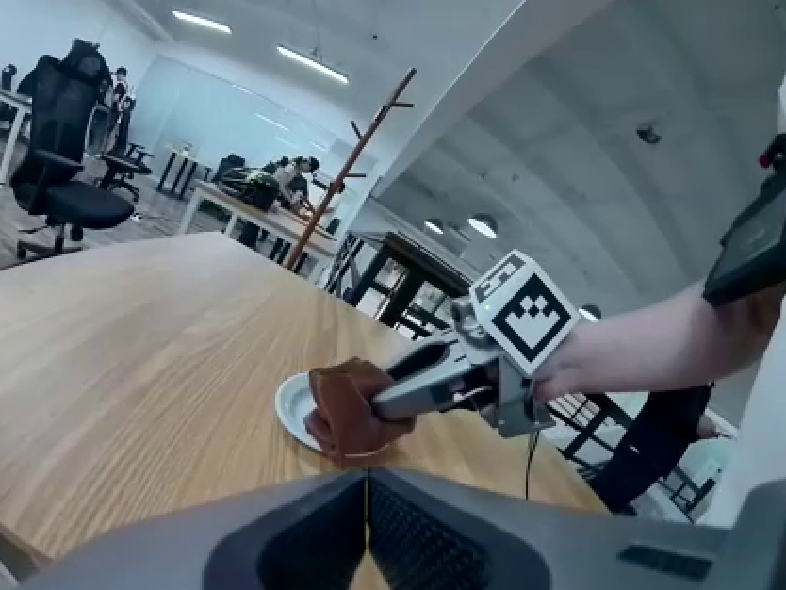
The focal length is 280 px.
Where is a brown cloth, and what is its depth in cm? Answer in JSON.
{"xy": [345, 425], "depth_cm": 21.9}
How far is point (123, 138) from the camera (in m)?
2.360
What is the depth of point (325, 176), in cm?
491.5
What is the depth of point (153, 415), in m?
0.184
